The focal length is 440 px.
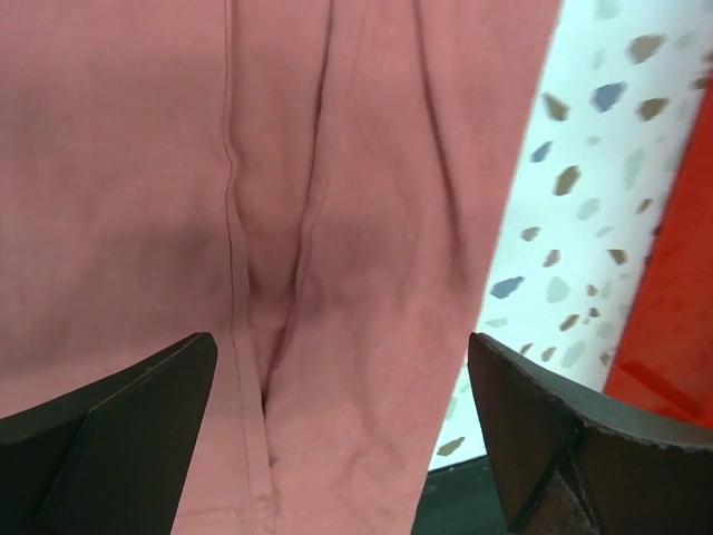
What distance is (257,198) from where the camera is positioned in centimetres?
16.3

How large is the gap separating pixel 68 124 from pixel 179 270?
59mm

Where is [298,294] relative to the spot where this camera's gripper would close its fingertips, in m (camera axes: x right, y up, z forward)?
(-0.020, 0.014, 0.037)

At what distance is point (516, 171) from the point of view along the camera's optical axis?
0.201m

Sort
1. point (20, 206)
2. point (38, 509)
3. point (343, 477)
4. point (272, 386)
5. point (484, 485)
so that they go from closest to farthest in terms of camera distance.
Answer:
point (38, 509)
point (20, 206)
point (272, 386)
point (343, 477)
point (484, 485)

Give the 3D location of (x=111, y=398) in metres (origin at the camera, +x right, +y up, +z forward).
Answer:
(-0.052, -0.026, 0.089)

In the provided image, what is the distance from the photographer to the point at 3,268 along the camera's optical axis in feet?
0.467

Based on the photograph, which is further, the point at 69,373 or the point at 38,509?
the point at 69,373

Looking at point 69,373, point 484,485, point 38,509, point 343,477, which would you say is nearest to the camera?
point 38,509

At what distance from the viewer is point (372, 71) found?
159mm

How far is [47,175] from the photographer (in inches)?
5.37

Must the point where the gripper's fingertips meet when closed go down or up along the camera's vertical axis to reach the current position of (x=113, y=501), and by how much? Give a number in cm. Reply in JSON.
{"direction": "down", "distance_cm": 2.2}

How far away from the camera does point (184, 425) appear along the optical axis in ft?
0.399

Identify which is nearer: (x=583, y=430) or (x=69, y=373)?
(x=583, y=430)

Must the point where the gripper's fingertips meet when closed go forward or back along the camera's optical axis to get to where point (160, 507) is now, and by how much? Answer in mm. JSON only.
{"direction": "back", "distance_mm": 41}

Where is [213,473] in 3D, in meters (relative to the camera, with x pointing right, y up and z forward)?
(-0.072, -0.096, 0.205)

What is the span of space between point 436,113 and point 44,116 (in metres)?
0.135

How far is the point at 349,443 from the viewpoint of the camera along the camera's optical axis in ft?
0.763

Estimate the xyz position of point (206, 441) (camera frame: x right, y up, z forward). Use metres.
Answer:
(-0.072, -0.078, 0.197)

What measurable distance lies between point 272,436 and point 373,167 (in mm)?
137

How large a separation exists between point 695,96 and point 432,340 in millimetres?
185

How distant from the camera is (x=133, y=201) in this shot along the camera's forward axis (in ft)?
0.486

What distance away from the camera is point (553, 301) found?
0.807 feet

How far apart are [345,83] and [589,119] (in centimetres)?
12.3

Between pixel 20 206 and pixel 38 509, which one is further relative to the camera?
pixel 20 206

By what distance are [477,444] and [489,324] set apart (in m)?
0.090

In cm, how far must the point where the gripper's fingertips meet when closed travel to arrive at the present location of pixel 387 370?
8.0
